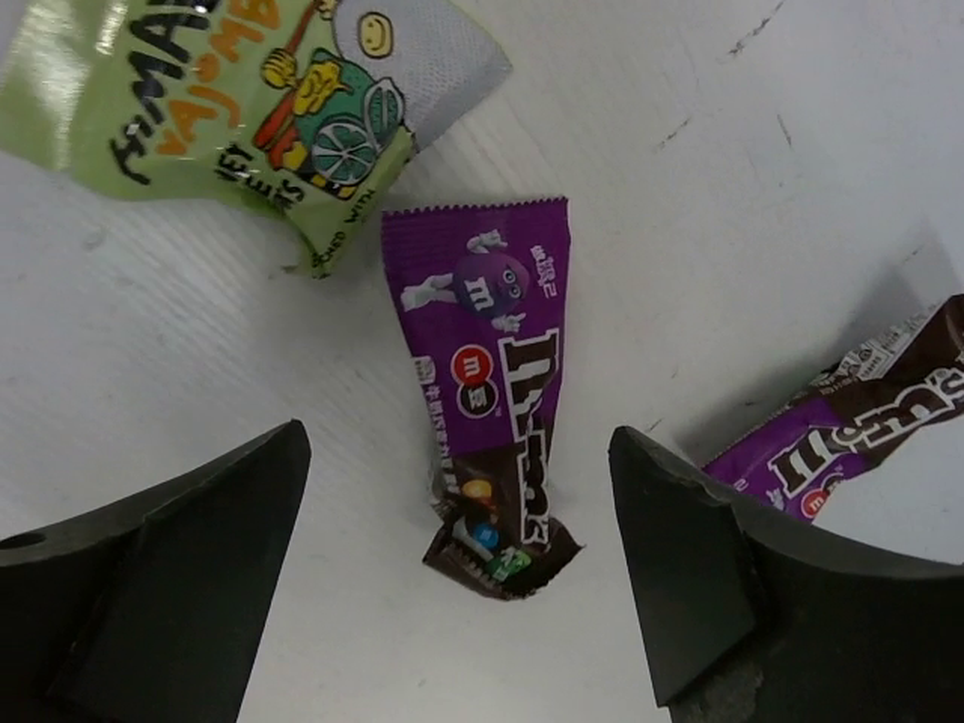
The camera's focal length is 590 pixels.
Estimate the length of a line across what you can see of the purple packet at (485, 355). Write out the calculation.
Actual span: about 12.3 cm
Endpoints: (474, 207), (504, 599)
Span in pixels = sqrt((504 - 474)^2 + (599 - 207)^2) = 393 px
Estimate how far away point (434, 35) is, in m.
0.150
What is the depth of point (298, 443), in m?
0.140
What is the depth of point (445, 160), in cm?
17.0
